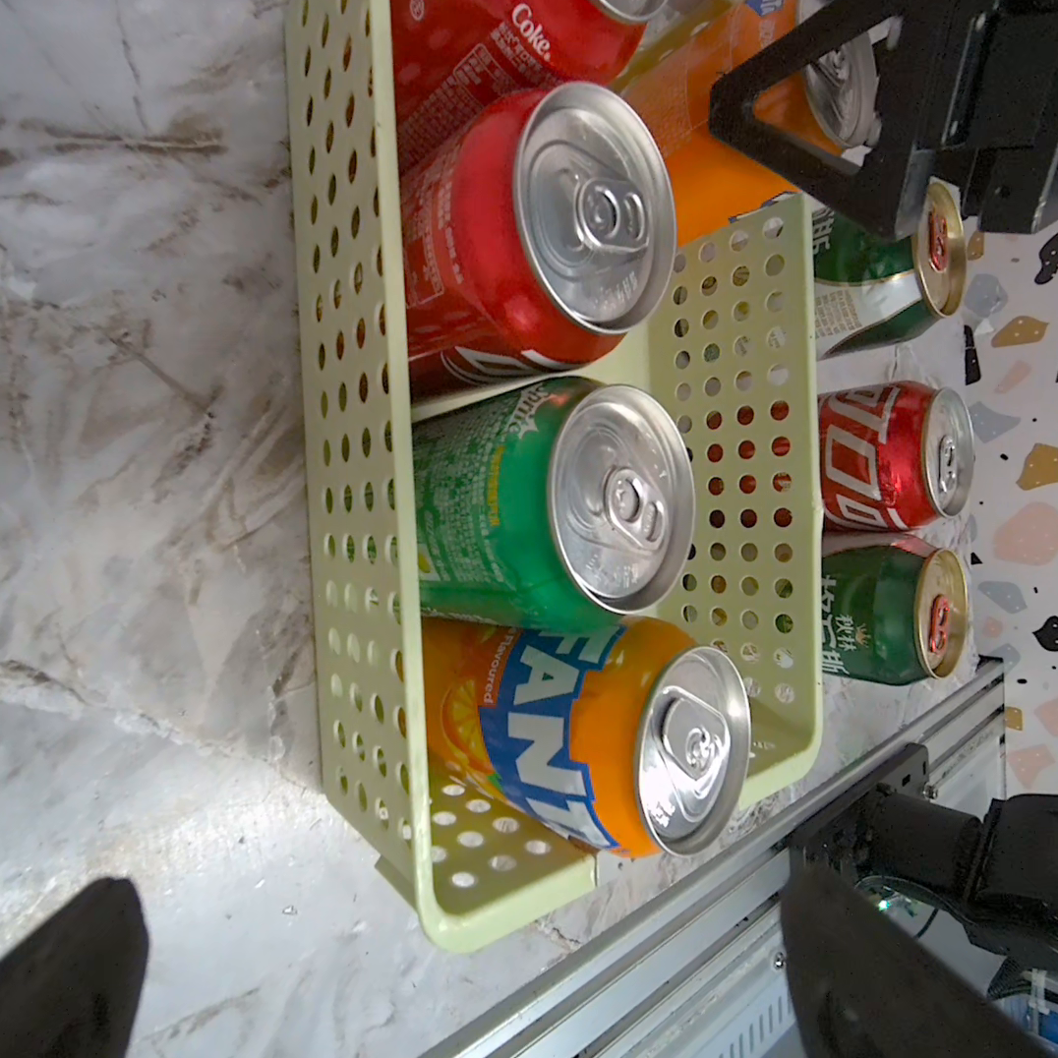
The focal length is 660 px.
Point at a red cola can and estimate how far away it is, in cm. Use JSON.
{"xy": [541, 205], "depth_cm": 15.2}
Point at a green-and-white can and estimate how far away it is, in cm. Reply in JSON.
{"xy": [888, 287], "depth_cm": 27.9}
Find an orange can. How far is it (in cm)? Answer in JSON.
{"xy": [600, 730], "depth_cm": 17.3}
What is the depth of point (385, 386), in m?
0.18
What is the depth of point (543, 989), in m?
0.31
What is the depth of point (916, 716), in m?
0.55
